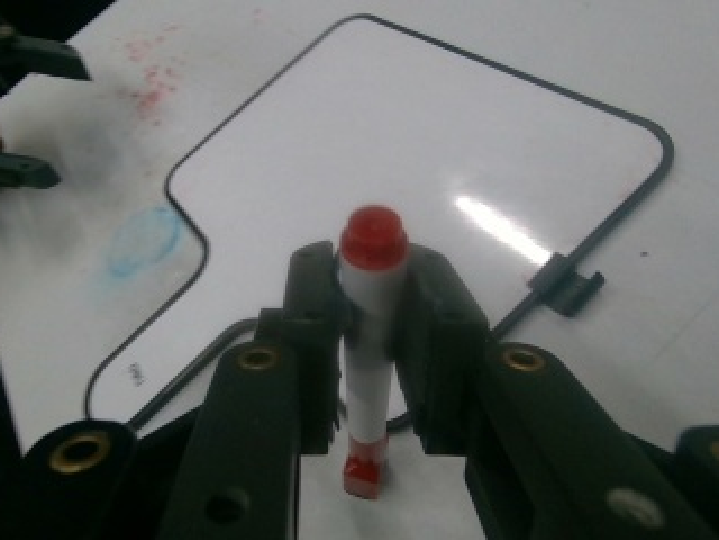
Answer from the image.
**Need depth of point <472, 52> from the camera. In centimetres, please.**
24.8 cm, roughly.

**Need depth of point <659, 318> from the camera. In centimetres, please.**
Looks like 16.2 cm.

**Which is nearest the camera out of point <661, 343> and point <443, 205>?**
Point <661, 343> is the nearer one.

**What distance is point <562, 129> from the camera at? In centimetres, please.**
Point <562, 129> sits about 20.5 cm away.

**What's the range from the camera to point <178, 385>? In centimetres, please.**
Roughly 20.5 cm.

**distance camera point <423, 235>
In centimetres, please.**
20.3 cm or so.

